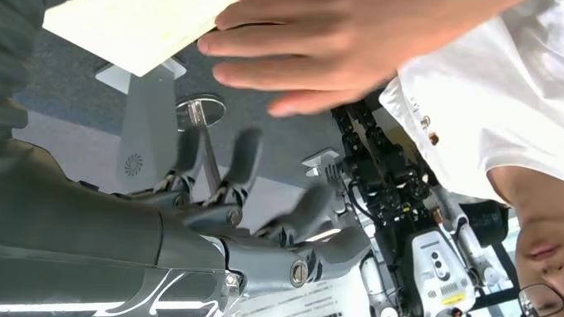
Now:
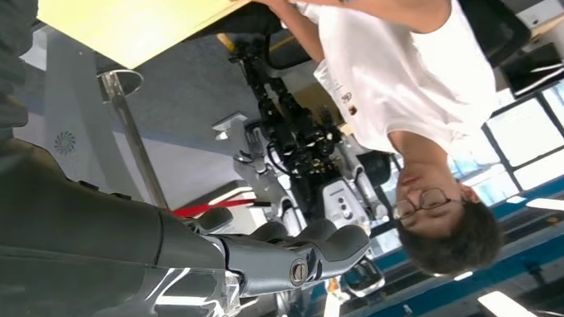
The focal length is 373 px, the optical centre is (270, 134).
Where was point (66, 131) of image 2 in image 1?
[136, 153]
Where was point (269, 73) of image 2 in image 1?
[356, 106]
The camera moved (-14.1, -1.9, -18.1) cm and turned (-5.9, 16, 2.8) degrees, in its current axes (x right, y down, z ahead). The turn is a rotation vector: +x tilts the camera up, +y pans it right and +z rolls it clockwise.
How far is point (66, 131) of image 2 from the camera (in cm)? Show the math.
Match in image 1: (136, 153)
Lens distortion: small
Corrected for the turn = (136, 153) rotated by (5.9, -16, -2.8) degrees = (2, 125)
Shift in x = 2 - 66 = -64 px
Pixels from centre = 2 - 270 = -268 px
Depth = (focal length * move right - pixels from centre * move ahead) / shift = (373 * (-14.1) - (-268) * (-18.1)) / (-64) = (-5259.3 - 4850.8) / (-64) = -10110.1 / (-64) = 158.0 cm
